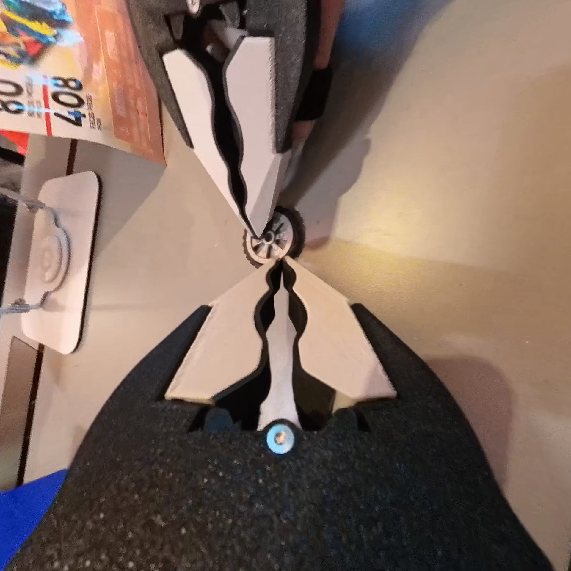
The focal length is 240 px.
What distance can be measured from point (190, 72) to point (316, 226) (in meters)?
0.10

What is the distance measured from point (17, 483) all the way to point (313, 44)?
583 millimetres

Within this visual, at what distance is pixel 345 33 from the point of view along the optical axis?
16.3 centimetres

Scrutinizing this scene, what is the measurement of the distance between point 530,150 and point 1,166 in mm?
4352

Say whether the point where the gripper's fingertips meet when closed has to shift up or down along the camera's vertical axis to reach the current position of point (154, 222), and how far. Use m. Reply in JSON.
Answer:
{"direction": "up", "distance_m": 0.047}

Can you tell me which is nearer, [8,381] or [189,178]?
[189,178]

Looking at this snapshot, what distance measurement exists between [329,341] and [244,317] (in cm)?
3.2

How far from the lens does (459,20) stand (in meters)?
0.13

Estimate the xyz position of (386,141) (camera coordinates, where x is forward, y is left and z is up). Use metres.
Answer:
(0.147, -0.062, 0.088)

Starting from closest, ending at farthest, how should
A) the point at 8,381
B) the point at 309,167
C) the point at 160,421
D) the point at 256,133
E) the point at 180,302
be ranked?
1. the point at 160,421
2. the point at 256,133
3. the point at 309,167
4. the point at 180,302
5. the point at 8,381

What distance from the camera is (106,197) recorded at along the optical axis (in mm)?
283

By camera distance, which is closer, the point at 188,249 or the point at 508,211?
the point at 508,211

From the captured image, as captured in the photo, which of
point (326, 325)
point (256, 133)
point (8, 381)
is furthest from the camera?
point (8, 381)

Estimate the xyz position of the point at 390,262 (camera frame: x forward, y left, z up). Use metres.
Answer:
(0.141, -0.062, 0.013)

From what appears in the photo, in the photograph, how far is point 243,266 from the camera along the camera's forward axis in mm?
188

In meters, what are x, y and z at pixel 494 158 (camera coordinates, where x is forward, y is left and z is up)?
(0.123, -0.107, 0.065)

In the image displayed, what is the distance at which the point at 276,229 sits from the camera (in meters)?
0.17

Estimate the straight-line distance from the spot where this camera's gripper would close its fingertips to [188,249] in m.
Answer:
0.11

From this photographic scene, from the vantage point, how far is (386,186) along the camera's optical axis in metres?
0.14

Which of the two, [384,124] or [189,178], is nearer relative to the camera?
[384,124]

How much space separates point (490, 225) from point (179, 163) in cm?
24.7

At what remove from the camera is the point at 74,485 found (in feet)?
0.16

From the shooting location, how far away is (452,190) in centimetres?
12.9

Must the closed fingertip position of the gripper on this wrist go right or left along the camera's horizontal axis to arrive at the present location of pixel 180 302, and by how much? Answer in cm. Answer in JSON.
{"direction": "left", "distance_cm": 9.5}

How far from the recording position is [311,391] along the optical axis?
0.07 m

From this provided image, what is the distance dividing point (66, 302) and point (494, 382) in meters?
0.42

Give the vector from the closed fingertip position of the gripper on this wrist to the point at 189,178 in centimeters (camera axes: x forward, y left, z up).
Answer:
(7.0, 8.9, 8.3)
